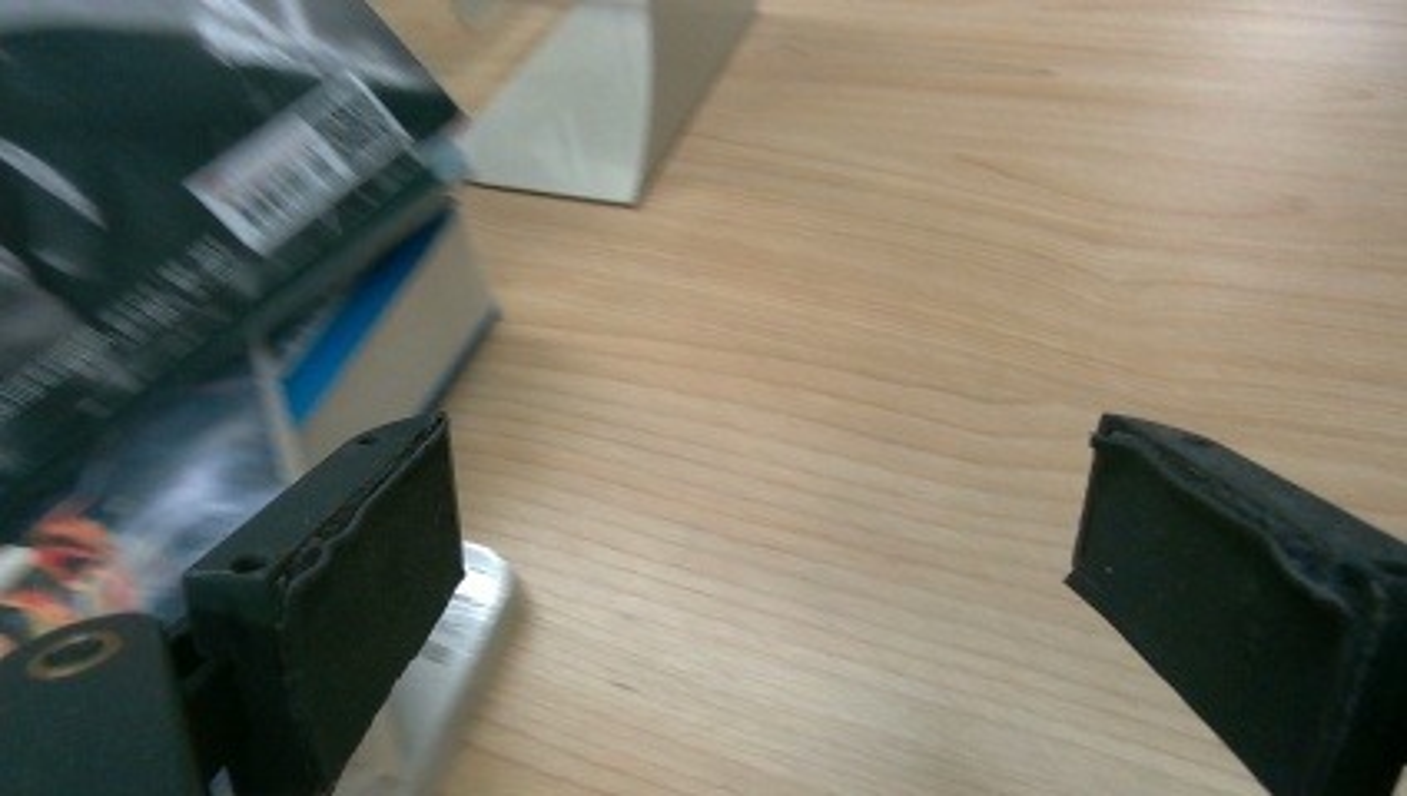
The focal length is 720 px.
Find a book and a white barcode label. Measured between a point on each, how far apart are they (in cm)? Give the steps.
Book: pixel (217, 124), depth ~ 14.8 cm
White barcode label: pixel (310, 157), depth ~ 15.4 cm
Gap in the image plane ~ 1.7 cm
Depth gap = 15.4 - 14.8 = 0.6 cm
Total distance = sqrt(gap in the image plane**2 + depth gap**2) = sqrt(1.7**2 + 0.6**2) = 1.8 cm
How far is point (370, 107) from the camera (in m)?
0.160
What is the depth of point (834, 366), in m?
0.196
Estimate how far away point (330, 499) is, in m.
0.070
